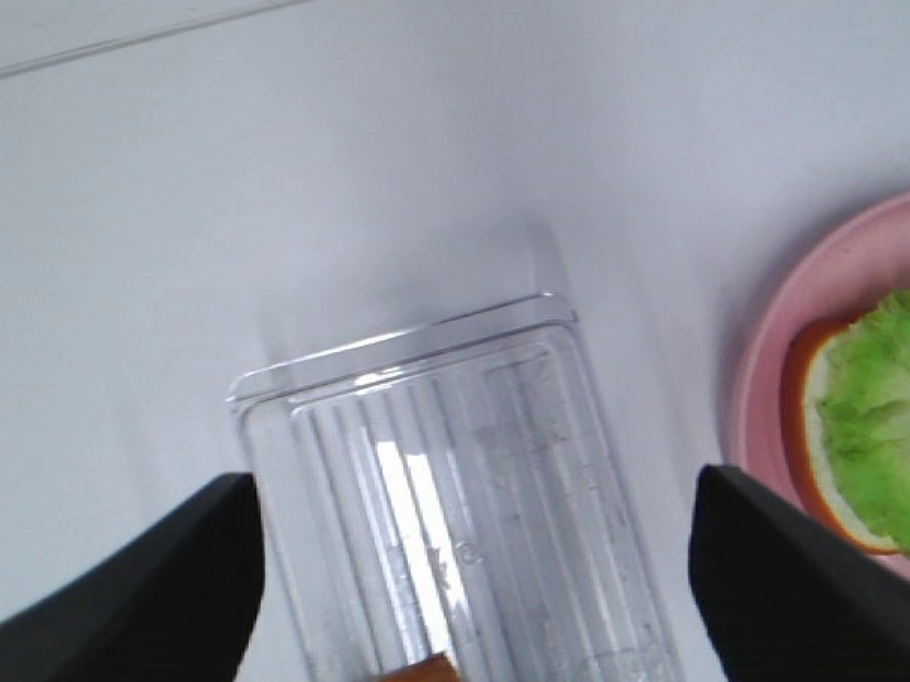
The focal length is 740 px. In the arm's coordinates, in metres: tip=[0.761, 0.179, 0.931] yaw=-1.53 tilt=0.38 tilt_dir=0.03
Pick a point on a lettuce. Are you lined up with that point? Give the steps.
Lettuce: pixel (888, 405)
Where the gripper would land: (461, 406)
Offset right in the image ≈ 0.167 m
Offset up in the image ≈ 0.006 m
Image right, in the arm's axes = (cos(yaw), sin(yaw)) = (cos(-1.53), sin(-1.53)) = (0.041, -0.999)
Image up, in the arm's axes = (-sin(yaw), cos(yaw)) = (0.999, 0.041)
Move = offset right × image right + offset up × image up = 0.167 × (0.041, -0.999) + 0.006 × (0.999, 0.041) = (0.013, -0.167) m
Goal = tip + move = (0.761, 0.179) + (0.013, -0.167) = (0.774, 0.012) m
Distance to move = √(0.013² + (-0.167)²) = 0.168 m
Lined up (within 0.02 m)? 0.168 ≥ 0.02, so no
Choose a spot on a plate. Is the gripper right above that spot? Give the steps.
Plate: pixel (898, 240)
Where the gripper would land: (461, 406)
Offset right in the image ≈ 0.180 m
Offset up in the image ≈ 0.073 m
Image right, in the arm's axes = (cos(yaw), sin(yaw)) = (cos(-1.53), sin(-1.53)) = (0.041, -0.999)
Image up, in the arm's axes = (-sin(yaw), cos(yaw)) = (0.999, 0.041)
Move = offset right × image right + offset up × image up = 0.180 × (0.041, -0.999) + 0.073 × (0.999, 0.041) = (0.080, -0.177) m
Goal = tip + move = (0.761, 0.179) + (0.080, -0.177) = (0.841, 0.002) m
Distance to move = √(0.080² + (-0.177)²) = 0.194 m
Lined up (within 0.02 m)? 0.194 ≥ 0.02, so no
